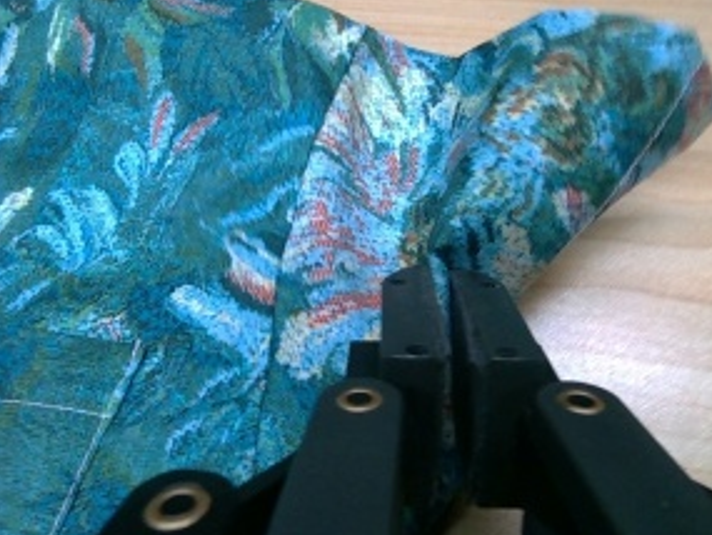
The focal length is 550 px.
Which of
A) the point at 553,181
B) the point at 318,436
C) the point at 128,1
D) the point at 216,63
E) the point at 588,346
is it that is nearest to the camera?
the point at 318,436

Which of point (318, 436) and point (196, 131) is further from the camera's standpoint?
point (196, 131)

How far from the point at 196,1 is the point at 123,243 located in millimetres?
82

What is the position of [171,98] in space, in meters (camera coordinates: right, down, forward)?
(-0.045, -0.041, 0.137)

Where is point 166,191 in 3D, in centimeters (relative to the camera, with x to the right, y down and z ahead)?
(-4.0, -1.6, 11.8)

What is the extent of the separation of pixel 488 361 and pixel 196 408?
1.99 inches

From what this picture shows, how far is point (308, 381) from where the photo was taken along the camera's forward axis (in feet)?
0.299

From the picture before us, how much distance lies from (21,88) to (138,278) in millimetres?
93

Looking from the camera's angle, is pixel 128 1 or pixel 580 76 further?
pixel 128 1

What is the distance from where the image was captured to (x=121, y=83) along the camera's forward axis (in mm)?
143

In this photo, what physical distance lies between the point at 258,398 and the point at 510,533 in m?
0.051

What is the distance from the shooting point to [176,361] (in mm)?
96

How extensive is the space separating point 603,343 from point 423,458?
5.8 cm

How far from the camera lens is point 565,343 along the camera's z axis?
4.37 inches

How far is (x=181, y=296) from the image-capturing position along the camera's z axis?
0.101 meters

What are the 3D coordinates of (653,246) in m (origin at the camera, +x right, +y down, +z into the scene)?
(0.069, -0.005, 0.121)

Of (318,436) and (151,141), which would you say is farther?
(151,141)

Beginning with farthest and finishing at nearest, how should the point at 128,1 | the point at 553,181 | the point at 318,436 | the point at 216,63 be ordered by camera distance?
the point at 128,1
the point at 216,63
the point at 553,181
the point at 318,436

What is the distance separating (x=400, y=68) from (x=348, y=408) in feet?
0.312

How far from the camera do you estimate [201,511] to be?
55 millimetres

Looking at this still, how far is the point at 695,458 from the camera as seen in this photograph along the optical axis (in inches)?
3.81

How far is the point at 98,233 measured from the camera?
113 mm

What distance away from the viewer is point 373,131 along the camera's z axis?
0.396 feet
